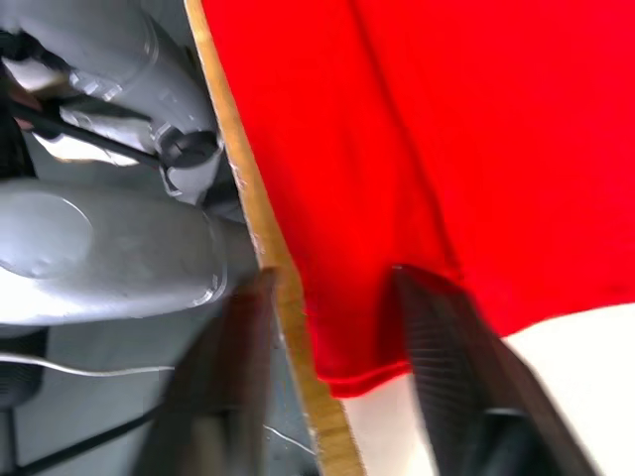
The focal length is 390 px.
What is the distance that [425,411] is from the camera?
0.079 meters

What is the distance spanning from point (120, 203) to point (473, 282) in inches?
9.80

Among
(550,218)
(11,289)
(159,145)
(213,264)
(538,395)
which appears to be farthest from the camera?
(159,145)

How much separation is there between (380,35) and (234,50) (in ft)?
0.148

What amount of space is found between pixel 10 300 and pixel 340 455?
233 mm

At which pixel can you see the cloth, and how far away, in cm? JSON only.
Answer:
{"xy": [397, 197], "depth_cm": 10.2}

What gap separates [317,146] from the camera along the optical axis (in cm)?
10.8

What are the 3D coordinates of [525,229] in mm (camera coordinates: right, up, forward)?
(52, 1, 96)

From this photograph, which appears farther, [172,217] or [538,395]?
[172,217]

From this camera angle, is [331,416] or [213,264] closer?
[331,416]

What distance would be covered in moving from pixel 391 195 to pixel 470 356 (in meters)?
0.049

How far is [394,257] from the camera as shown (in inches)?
3.87

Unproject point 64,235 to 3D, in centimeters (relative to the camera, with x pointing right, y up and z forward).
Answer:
(-15.5, 0.0, 23.6)

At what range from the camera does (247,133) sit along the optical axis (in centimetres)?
11.4

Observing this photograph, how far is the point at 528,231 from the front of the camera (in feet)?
0.314

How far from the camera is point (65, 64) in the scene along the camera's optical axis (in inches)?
13.55

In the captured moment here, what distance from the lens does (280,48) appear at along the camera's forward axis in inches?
4.67

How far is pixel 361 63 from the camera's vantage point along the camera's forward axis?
113 millimetres
